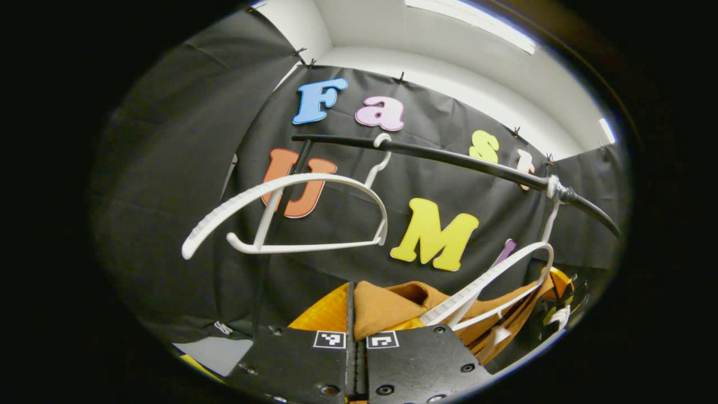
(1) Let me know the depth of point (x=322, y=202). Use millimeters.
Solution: approx. 669 mm
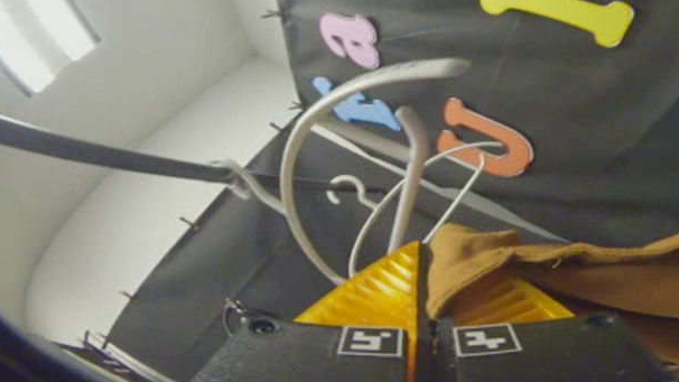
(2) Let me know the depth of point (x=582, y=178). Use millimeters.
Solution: approx. 708 mm
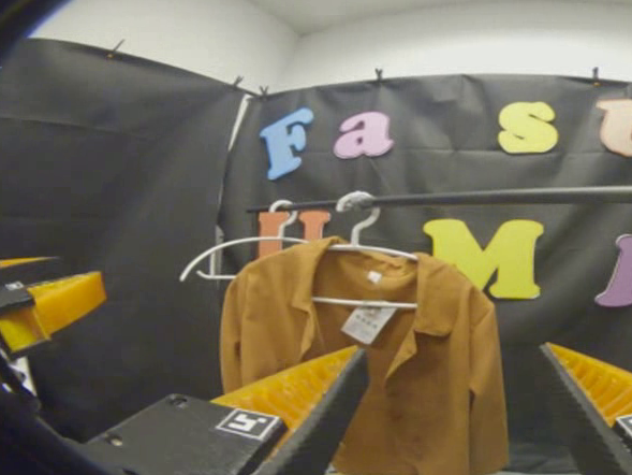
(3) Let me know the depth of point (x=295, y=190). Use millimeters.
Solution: approx. 1160 mm
